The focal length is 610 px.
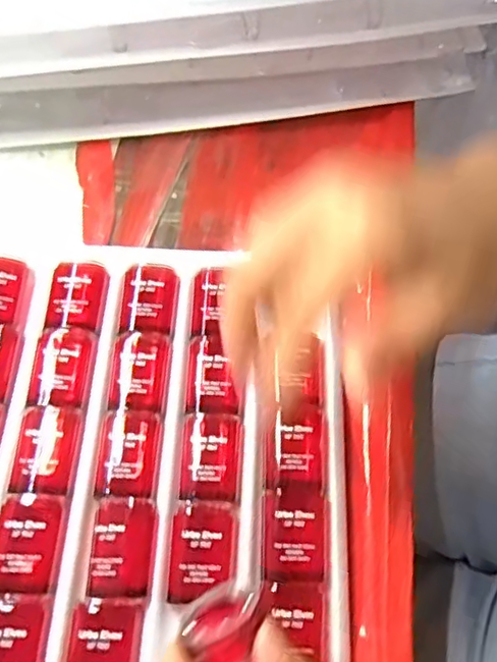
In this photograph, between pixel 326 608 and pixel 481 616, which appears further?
pixel 481 616

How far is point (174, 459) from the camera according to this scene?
0.32m

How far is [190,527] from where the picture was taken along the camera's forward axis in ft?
0.99

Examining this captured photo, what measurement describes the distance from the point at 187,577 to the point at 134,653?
0.122 ft

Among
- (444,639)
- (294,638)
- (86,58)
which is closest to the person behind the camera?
(294,638)

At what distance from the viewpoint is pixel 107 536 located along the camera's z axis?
0.989ft

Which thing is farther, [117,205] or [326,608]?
[117,205]

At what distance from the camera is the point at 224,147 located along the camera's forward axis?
1.325 ft

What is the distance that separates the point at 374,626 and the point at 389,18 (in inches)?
12.96

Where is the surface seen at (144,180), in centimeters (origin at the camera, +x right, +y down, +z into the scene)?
(-7.0, -10.2, 40.4)

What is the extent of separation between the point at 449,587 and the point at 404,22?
0.35m

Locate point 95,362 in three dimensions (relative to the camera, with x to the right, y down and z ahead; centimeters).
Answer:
(-8.3, 1.5, 34.0)

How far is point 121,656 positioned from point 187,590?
0.04 m

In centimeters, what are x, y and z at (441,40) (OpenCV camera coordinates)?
(12.2, -18.4, 35.8)

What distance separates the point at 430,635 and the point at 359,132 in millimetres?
318

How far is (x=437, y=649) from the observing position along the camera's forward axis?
37.7cm

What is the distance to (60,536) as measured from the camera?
308 mm

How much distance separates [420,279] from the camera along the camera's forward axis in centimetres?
19.6

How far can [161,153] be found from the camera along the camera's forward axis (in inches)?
15.98

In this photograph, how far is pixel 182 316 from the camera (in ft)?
1.14

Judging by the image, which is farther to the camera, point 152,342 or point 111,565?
point 152,342

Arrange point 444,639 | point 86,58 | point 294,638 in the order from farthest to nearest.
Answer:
point 444,639
point 86,58
point 294,638

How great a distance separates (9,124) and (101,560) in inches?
11.21
